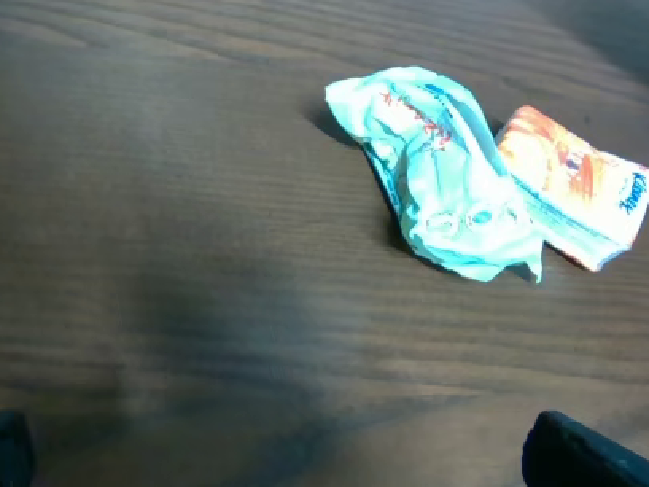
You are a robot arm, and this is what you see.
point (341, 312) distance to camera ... 0.211 m
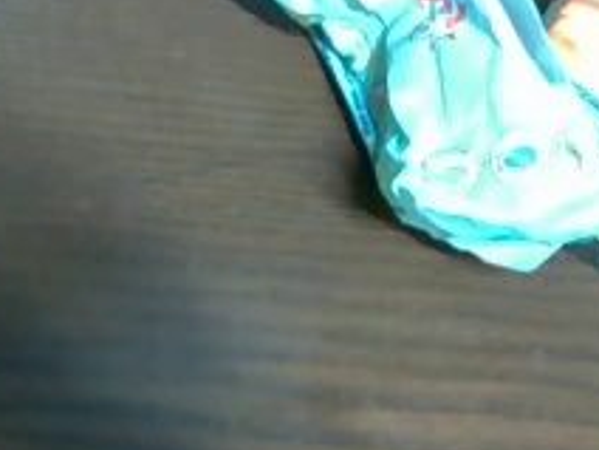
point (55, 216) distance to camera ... 0.207 m
